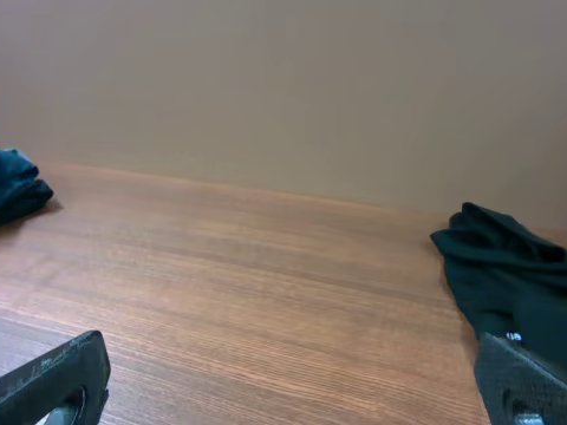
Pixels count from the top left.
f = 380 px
- camera-to-point at (323, 239) distance: 51.4 cm
- distance the point at (165, 36) to the point at (481, 51): 45.9 cm
- depth reading for the point at (193, 92): 62.9 cm
